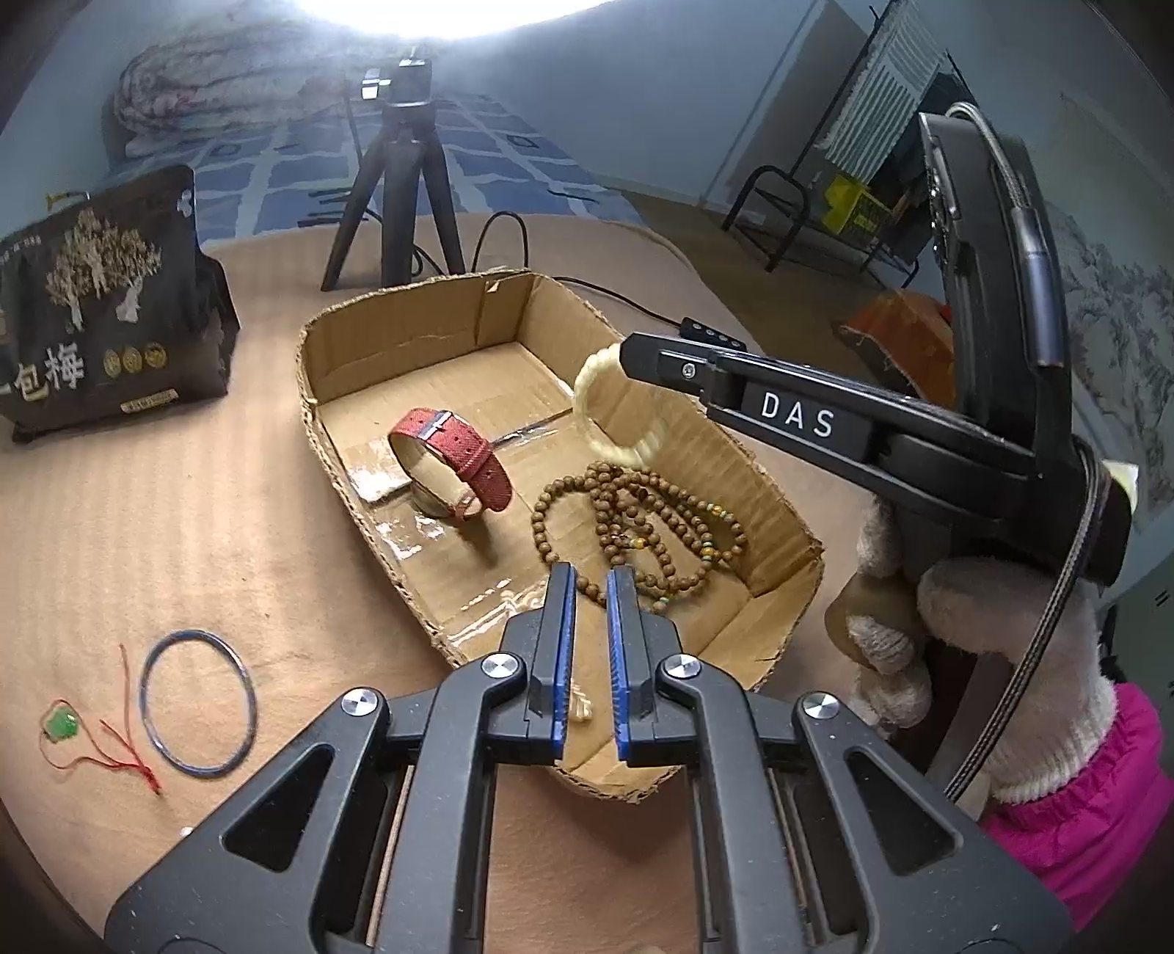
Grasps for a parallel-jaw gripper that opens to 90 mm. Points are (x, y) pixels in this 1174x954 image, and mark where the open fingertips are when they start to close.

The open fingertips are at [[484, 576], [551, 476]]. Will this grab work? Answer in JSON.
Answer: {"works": false, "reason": "slips"}

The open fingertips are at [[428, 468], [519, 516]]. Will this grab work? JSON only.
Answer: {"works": false, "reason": "finger_hits_object"}

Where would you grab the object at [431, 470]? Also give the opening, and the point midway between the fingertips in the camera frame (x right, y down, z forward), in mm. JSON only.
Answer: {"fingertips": [[386, 424], [528, 527]], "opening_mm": 88, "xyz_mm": [-63, 5, 203]}

